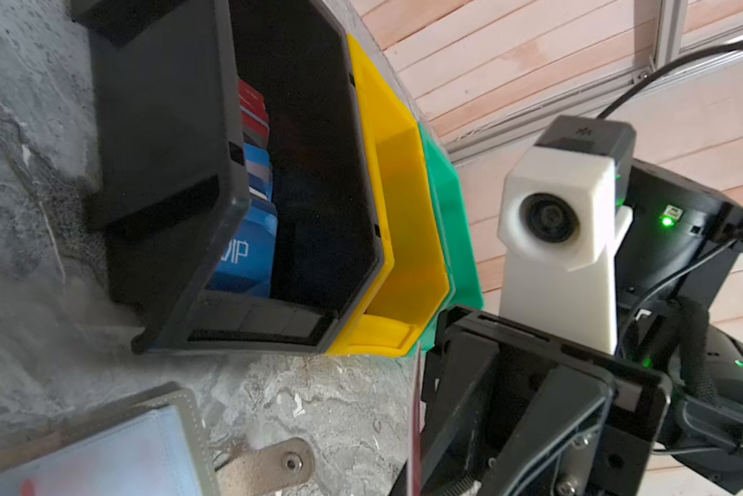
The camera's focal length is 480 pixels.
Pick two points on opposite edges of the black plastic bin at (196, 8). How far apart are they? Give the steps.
Actual size ≈ 13.6 cm
Edges: (99, 139), (354, 95)
Size in pixels = sqrt((354 - 99)^2 + (139 - 95)^2) = 259 px
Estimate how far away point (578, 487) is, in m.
0.19
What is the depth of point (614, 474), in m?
0.20
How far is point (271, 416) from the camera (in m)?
0.28
